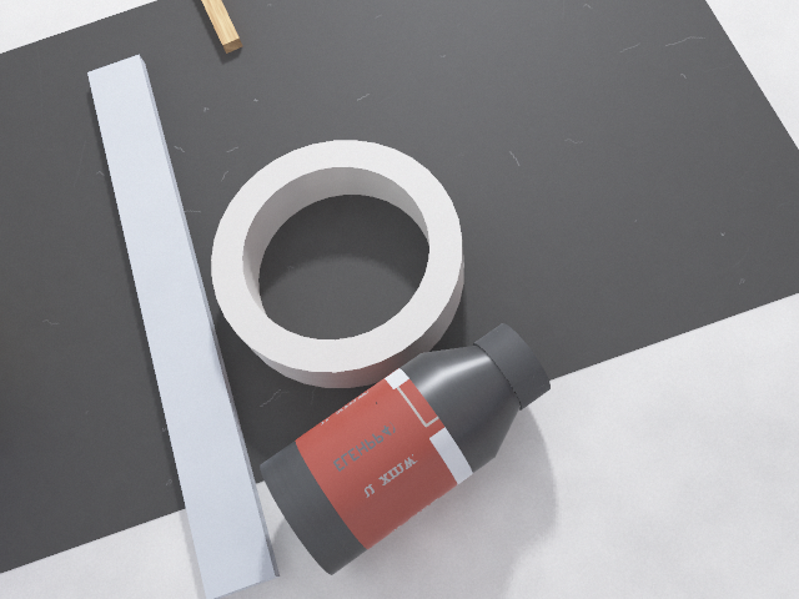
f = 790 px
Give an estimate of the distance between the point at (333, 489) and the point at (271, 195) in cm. 13.0 cm
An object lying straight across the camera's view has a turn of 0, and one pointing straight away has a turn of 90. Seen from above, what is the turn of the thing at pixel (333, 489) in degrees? 34°
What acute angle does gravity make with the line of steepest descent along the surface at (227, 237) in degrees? 90°
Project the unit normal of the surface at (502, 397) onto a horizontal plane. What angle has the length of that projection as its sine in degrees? 45°
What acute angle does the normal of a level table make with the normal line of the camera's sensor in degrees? 22°
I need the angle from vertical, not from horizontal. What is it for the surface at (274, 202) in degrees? 1°
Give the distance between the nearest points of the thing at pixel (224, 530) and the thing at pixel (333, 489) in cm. 1.2 cm
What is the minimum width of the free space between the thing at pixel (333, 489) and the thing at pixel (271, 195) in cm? 0.6 cm
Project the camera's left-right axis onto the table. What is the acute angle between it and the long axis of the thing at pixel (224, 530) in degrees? 71°
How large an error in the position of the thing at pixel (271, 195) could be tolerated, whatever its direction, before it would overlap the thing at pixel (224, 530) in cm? 0.9 cm
